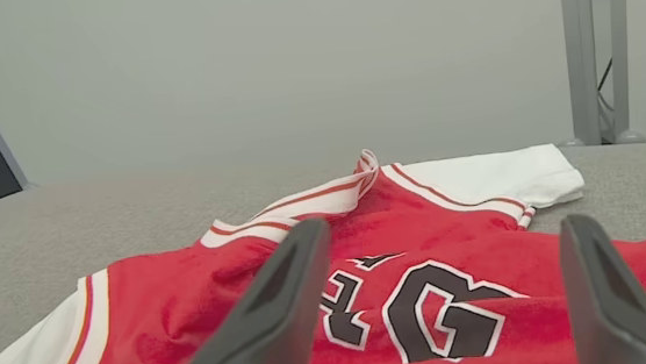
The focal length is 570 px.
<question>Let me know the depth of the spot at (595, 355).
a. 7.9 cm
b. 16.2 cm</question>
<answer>a</answer>
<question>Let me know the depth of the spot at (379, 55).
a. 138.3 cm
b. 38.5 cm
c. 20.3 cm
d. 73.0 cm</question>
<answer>d</answer>
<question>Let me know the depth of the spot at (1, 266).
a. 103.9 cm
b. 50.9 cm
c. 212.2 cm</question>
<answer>b</answer>
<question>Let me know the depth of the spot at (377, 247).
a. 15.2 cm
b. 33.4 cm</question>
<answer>b</answer>
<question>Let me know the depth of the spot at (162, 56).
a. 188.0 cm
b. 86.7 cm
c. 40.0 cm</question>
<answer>b</answer>
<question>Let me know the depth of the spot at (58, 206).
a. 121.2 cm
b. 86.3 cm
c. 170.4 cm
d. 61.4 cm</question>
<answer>d</answer>
